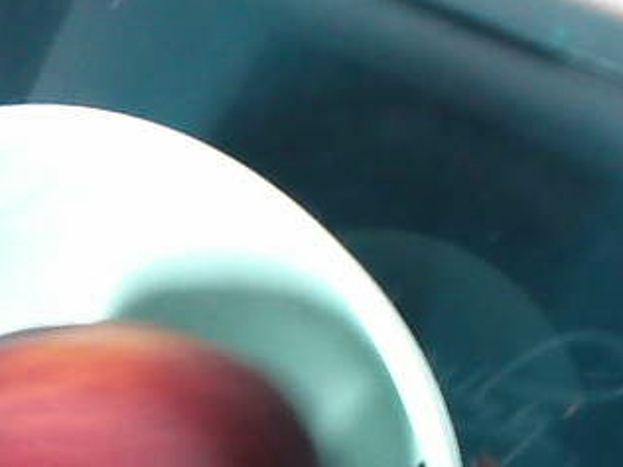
Out of point (x=77, y=373) and point (x=491, y=237), the one further from the camera is point (x=491, y=237).
The depth at point (x=314, y=14) is 19 cm.
As for point (x=537, y=203) and point (x=365, y=404), the farther away is point (x=537, y=203).
From where the picture was taken, point (x=598, y=383) is about 16 cm away.
Relative to the camera, point (x=121, y=2) sits at a depth of 21 cm.
